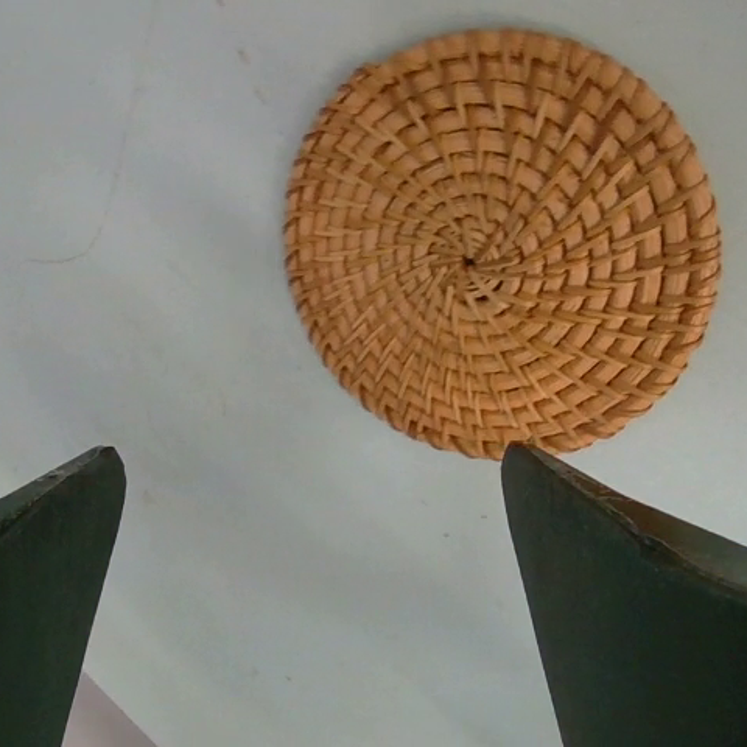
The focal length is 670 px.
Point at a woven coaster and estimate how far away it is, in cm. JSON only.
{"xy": [503, 234], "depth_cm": 15.9}
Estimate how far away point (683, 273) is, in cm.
14.3
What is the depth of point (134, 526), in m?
0.297
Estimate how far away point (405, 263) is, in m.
0.175
